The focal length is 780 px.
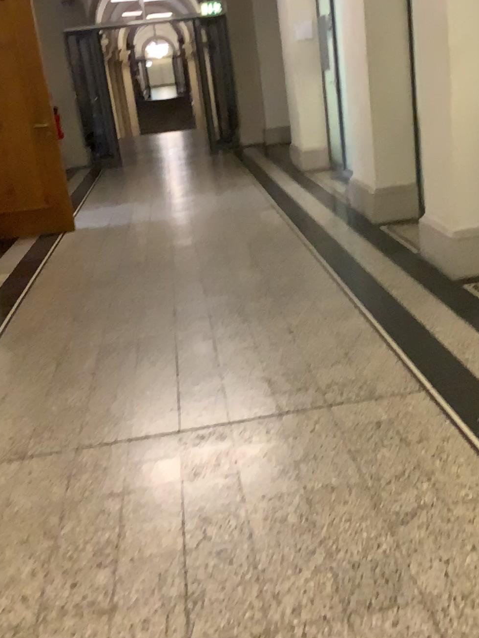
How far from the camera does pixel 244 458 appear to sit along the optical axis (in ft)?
9.33

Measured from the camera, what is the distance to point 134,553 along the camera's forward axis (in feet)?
7.77

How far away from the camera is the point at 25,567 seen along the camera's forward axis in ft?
7.78

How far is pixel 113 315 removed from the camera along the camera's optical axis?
469 cm

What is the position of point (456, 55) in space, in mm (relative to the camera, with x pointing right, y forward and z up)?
(1194, 4181, 1447)

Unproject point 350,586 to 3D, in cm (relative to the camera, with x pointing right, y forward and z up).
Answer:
(30, 209, -71)

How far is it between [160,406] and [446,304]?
1.69 m

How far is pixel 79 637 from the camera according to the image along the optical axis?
2.05 m

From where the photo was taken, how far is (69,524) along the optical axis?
101 inches

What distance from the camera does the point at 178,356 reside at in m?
3.94

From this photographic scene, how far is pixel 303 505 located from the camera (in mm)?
2494

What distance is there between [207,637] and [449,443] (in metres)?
1.17

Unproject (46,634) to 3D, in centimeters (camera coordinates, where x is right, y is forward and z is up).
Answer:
(-50, 208, -82)

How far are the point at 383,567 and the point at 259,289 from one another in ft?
9.14

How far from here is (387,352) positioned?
3623mm

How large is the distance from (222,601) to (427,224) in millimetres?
3161
